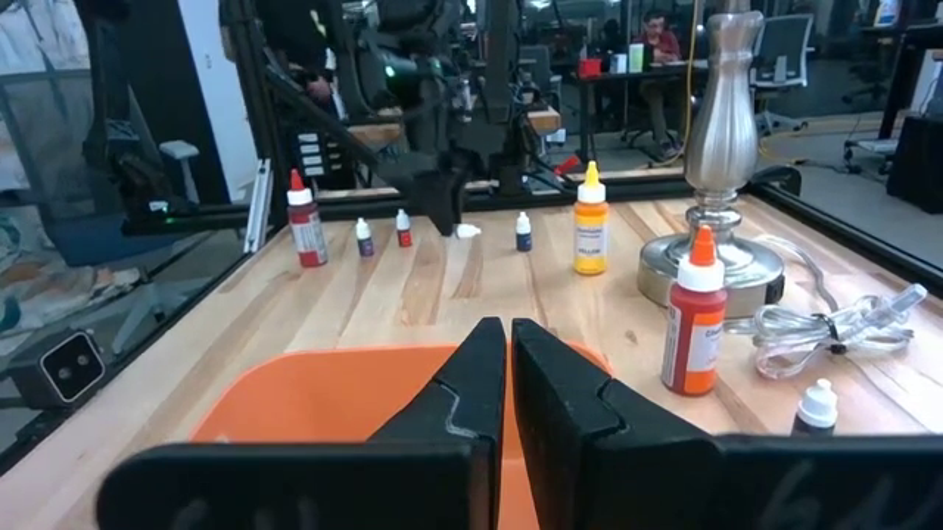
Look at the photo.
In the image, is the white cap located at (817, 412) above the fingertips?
no
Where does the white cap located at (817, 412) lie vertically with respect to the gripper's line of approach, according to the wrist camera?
down: 0.118 m
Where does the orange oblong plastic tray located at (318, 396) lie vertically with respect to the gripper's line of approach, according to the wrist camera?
down: 0.117 m
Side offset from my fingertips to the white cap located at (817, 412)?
right: 0.186 m
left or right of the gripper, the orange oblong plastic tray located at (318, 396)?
left
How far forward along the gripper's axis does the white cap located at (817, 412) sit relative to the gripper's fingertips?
0.126 m
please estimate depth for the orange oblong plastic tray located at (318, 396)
0.282 m
